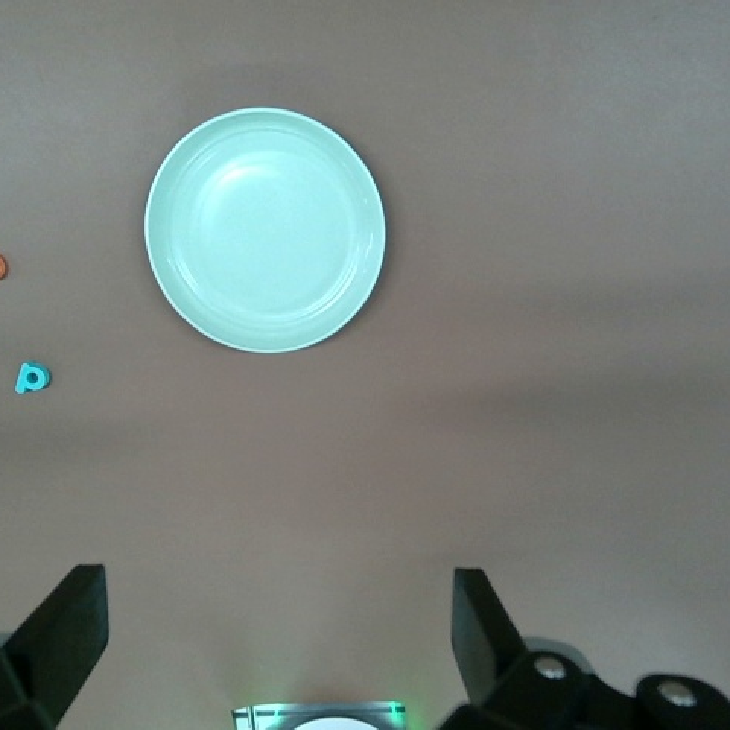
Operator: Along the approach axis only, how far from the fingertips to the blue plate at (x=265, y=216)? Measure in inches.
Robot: 14.1 in
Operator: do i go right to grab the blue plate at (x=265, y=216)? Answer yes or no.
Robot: no
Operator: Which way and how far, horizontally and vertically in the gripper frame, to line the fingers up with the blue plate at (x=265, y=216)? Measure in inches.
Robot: 1.4 in left, then 5.8 in up
